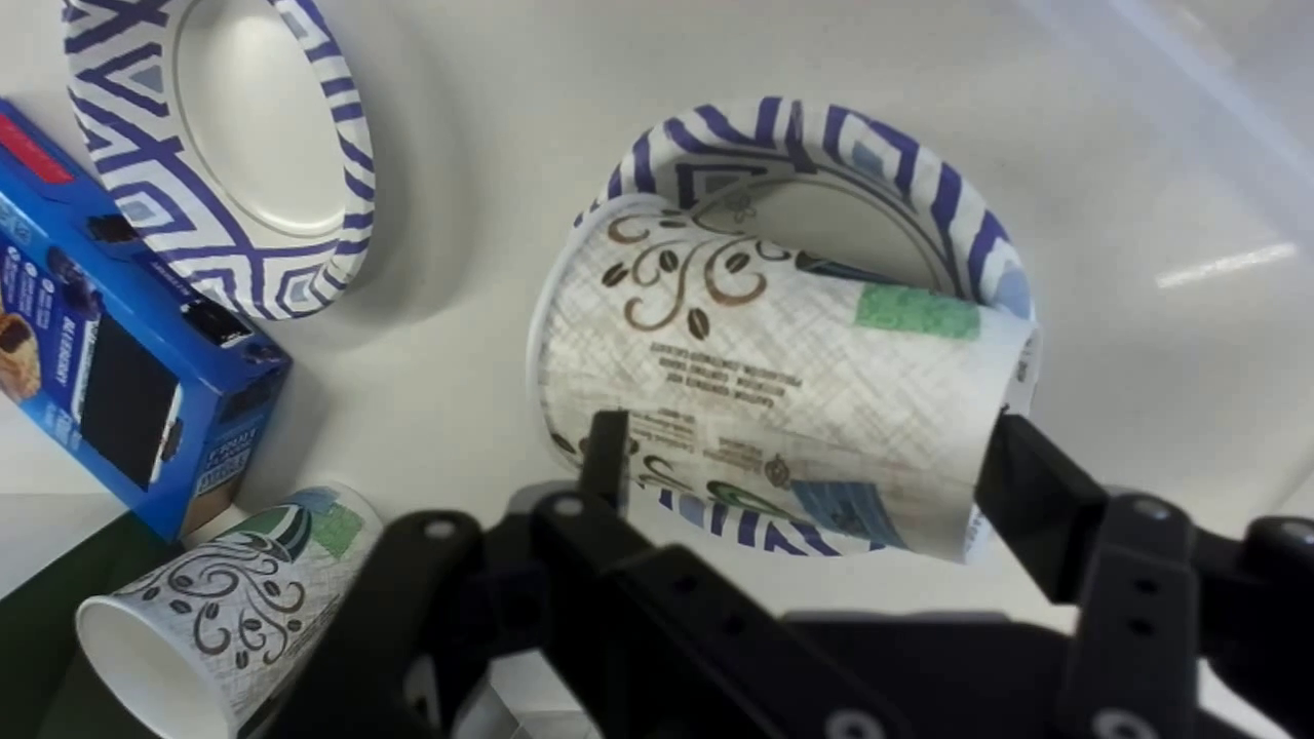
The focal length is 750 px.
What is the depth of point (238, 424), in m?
0.379
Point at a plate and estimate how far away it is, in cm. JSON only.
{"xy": [211, 88], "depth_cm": 31.5}
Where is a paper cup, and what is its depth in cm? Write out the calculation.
Pixel: (809, 386)
Endpoints: (538, 307), (983, 454)
Size in the image = √((983 - 538)² + (454 - 307)²) = 469 px
True size ≈ 11.1 cm
Depth = focal length × true size / size in the image = 750 × 11.1 / 469 = 17.8 cm
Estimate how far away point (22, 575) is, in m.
0.437
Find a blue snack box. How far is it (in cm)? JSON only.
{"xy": [144, 373], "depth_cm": 35.6}
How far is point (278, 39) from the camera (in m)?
0.293
